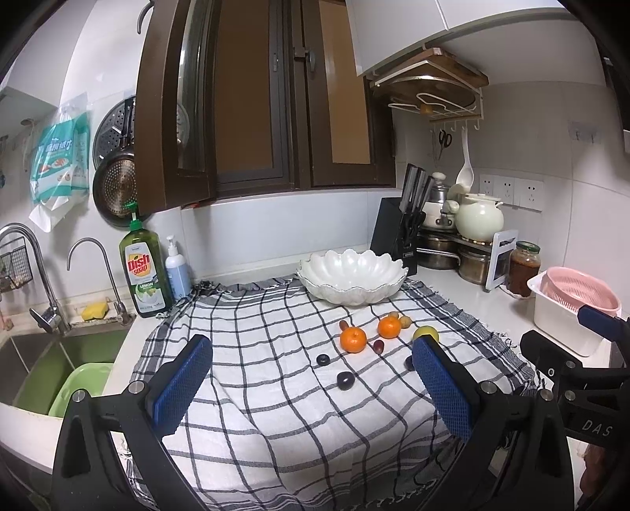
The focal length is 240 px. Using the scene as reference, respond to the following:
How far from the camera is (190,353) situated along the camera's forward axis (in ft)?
0.29

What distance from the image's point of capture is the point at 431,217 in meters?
0.71

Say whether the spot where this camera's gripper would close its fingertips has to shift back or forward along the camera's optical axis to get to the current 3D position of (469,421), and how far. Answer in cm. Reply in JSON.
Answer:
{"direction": "back", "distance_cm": 7.6}

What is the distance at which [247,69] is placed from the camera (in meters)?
0.64

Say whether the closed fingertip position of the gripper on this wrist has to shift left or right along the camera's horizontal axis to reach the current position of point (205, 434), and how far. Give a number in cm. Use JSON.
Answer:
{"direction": "left", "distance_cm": 14.1}

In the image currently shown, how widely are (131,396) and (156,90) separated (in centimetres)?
44.9

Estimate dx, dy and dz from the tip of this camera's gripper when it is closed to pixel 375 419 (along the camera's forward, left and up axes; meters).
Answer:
(0.136, -0.083, -0.166)

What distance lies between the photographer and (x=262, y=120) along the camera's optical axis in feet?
2.38

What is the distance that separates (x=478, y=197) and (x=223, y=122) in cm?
83.2

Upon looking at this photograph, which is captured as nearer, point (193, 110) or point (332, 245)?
point (193, 110)

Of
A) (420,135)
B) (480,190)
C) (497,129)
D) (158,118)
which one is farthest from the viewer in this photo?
(420,135)

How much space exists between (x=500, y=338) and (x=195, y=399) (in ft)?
1.84

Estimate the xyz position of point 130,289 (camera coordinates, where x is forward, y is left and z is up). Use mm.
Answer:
(493, 467, -58)

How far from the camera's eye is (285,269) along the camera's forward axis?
29.34 inches

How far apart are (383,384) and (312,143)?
0.72 meters

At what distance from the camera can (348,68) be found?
0.69 m

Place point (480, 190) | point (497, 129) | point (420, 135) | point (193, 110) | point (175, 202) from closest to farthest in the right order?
point (175, 202)
point (193, 110)
point (497, 129)
point (480, 190)
point (420, 135)

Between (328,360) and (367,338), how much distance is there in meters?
0.10

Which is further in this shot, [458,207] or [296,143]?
[296,143]

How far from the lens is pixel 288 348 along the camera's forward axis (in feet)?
1.40

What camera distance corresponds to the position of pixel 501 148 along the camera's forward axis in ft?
1.79

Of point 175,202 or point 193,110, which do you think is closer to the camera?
point 175,202

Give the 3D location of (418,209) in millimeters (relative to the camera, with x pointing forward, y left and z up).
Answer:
(630, -301, 165)

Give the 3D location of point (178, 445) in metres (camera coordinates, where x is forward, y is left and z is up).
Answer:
(0.216, 0.174, -0.232)

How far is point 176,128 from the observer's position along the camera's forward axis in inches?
13.78

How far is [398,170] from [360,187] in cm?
19.0

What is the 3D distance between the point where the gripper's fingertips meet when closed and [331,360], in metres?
0.29
